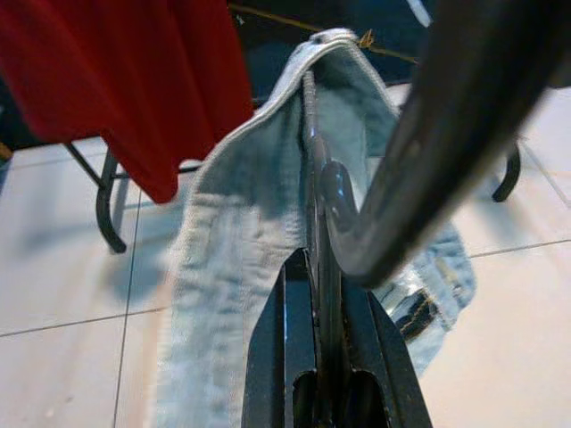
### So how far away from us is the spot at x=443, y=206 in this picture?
6.0 cm.

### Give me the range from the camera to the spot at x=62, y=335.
79.3 cm.

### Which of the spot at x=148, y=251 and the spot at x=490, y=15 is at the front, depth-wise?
The spot at x=490, y=15.

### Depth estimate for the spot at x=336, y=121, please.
13.9 cm.

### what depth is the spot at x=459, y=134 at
5.6 cm.

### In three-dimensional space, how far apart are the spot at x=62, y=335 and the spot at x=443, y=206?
93.8 cm.

